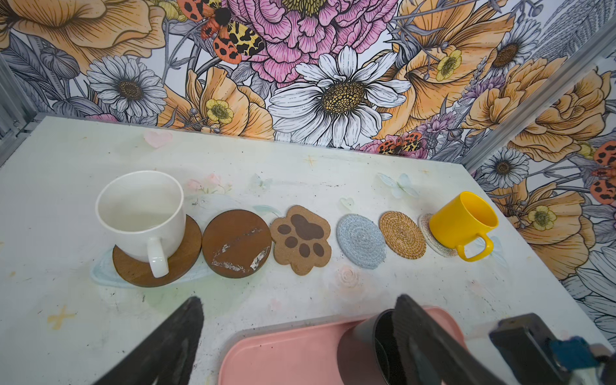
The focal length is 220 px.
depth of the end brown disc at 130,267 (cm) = 28.3
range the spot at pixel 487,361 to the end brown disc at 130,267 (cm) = 38.0
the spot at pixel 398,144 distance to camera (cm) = 68.7
